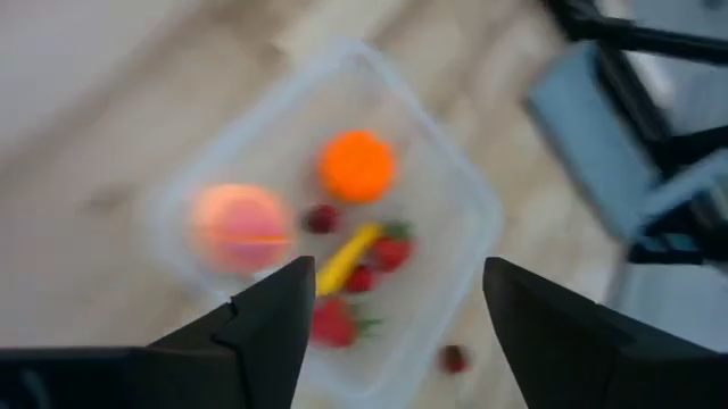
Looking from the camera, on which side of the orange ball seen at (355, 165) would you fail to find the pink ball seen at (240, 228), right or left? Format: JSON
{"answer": "right"}
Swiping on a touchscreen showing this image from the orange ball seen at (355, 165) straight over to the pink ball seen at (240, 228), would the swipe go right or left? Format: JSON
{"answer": "left"}
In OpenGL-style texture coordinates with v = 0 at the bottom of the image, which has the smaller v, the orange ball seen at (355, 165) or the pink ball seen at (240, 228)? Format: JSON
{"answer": "the pink ball"}
